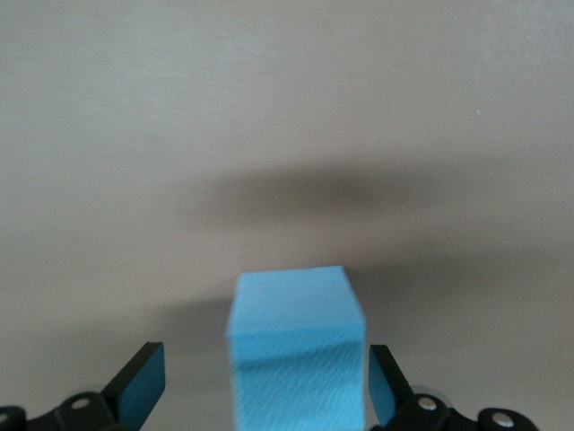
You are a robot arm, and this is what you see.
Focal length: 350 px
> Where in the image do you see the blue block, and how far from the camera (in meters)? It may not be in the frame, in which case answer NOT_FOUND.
x=296, y=351, 0.14 meters
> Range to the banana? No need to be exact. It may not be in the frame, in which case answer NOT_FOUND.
NOT_FOUND
